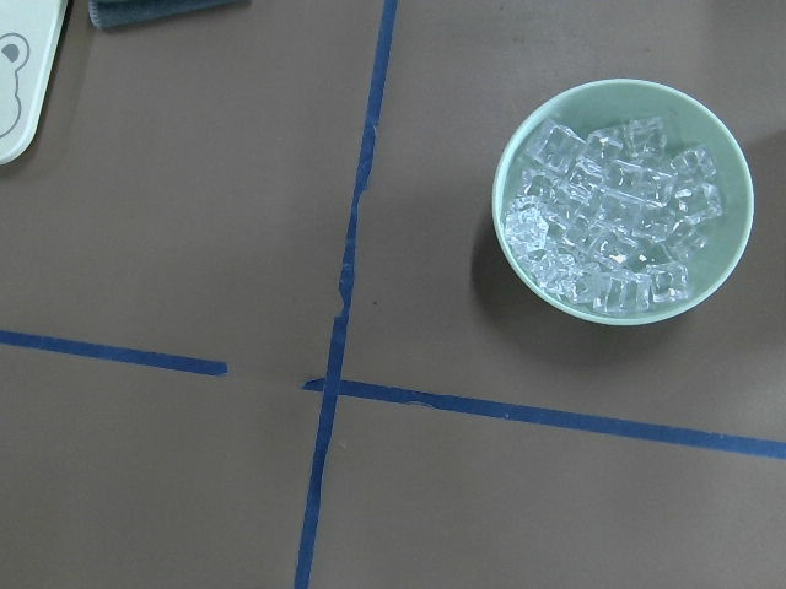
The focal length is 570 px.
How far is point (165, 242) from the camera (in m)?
0.396
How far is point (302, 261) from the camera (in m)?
0.383
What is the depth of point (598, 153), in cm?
33.5
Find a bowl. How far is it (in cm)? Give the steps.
Pixel: (587, 107)
Opposite edges: (493, 201), (753, 201)
Span in pixels = 753 - 493 = 260 px
Physical span: about 13.7 cm
Distance = focal length * physical span / span in pixels = 570 * 13.7 / 260 = 30.0 cm
